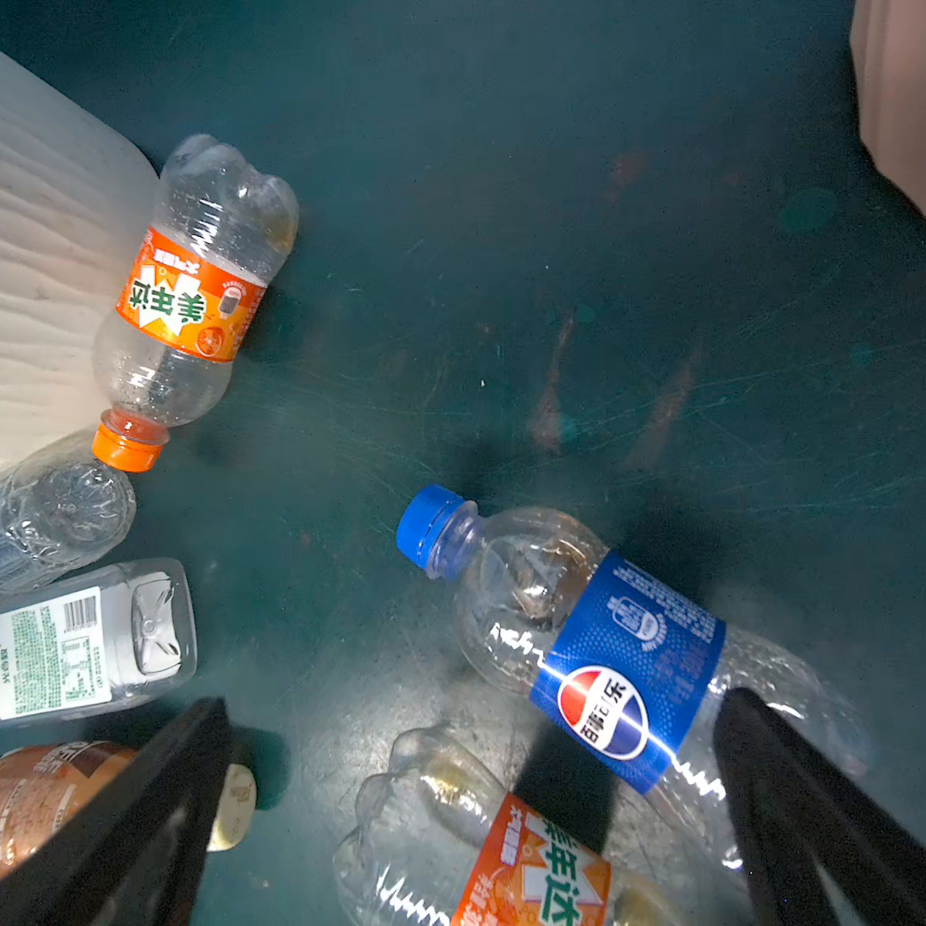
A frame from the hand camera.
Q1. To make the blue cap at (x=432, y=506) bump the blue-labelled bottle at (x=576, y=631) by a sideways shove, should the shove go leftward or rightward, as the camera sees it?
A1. rightward

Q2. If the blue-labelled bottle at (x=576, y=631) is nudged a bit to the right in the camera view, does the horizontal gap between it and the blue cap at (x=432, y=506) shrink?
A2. no

